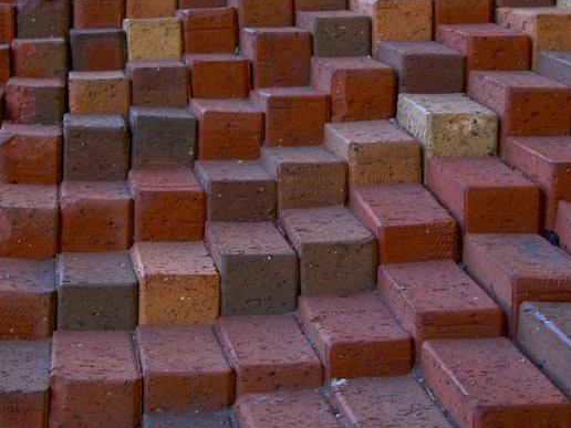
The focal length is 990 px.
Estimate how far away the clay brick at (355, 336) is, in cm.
268.2
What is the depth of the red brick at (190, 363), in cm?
266.4
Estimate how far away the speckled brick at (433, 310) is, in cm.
273.0
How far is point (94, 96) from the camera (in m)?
3.613
